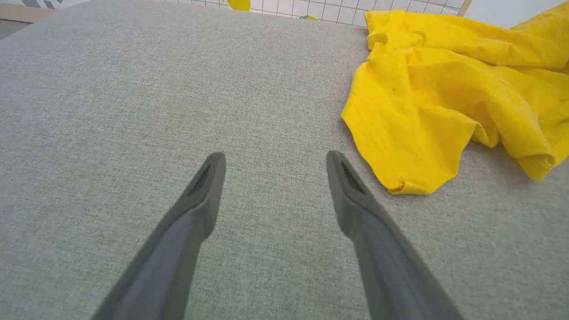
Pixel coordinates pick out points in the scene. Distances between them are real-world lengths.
> Measure how far the spot at <460, 40> and the spot at <346, 305> are from each other. Reply in plain English.
The spot at <460, 40> and the spot at <346, 305> sit about 313 millimeters from each other.
> Measure how far the spot at <39, 99> and the spot at <352, 90> are from each other. Reply in plain English.
The spot at <39, 99> and the spot at <352, 90> sit about 257 millimeters from each other.
> Measure how far the spot at <426, 132> and the spot at <249, 69> are from each other. Reply in plain English.
The spot at <426, 132> and the spot at <249, 69> sit about 157 millimeters from each other.
> Which has the larger distance to the camera, the spot at <249, 69> or the spot at <346, 305>? Reply in plain English.
For the spot at <249, 69> versus the spot at <346, 305>, the deeper object is the spot at <249, 69>.
> Which is the closer of the two, the spot at <352, 90> or the spot at <460, 40>? Reply in plain English.
Of the spot at <460, 40> and the spot at <352, 90>, the one nearer the lens is the spot at <352, 90>.
> As seen in the photo, which lies farther from the camera: the spot at <39, 99> or the spot at <174, 46>? Reply in plain English.
As for the spot at <39, 99> and the spot at <174, 46>, the farther away is the spot at <174, 46>.
> Please report the distance between the lens and the spot at <426, 132>. Reply in plain English.
The depth of the spot at <426, 132> is 191 millimeters.
